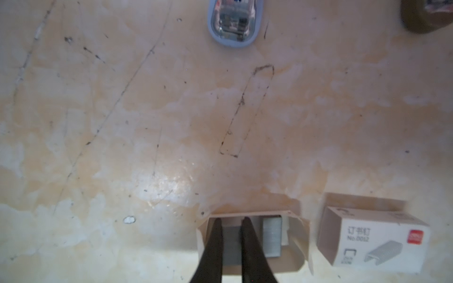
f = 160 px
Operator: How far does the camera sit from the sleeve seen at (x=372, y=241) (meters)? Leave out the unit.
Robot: 0.092
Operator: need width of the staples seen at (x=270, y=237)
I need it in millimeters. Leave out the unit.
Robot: 12
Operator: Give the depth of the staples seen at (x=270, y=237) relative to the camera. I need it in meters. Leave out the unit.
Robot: 0.099
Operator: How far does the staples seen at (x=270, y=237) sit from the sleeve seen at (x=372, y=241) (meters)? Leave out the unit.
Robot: 0.058
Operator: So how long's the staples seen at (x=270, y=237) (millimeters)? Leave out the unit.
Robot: 25
